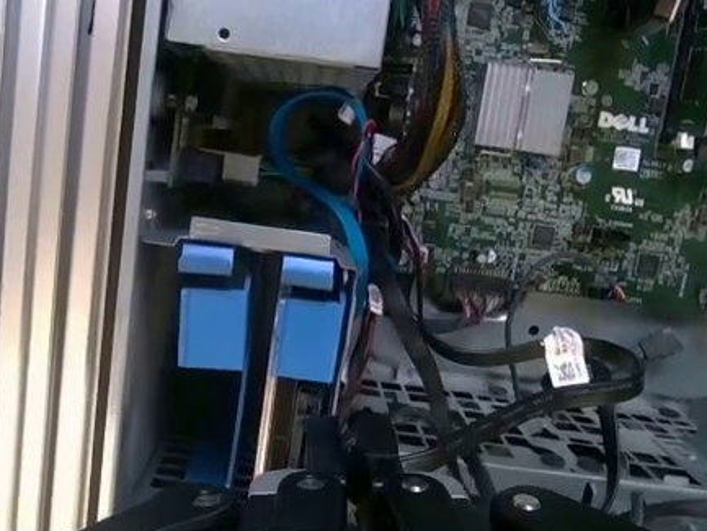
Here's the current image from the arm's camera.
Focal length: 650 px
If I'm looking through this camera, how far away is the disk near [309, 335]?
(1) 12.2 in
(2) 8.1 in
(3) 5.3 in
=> 2
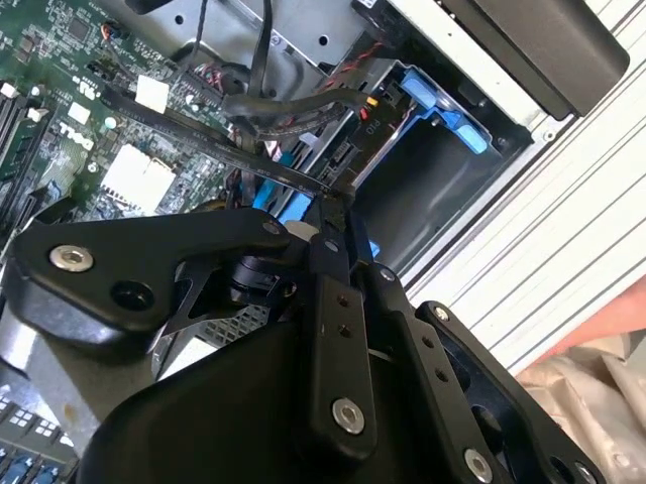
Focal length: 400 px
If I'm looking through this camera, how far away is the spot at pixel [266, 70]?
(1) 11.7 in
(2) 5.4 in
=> 1
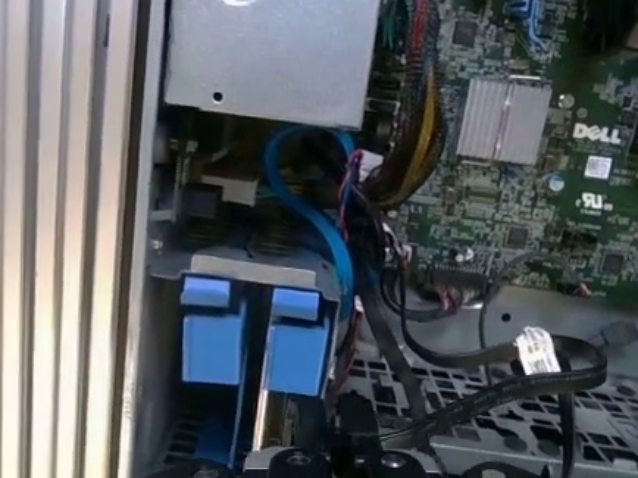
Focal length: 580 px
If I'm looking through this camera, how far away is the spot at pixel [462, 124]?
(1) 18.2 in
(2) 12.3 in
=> 2
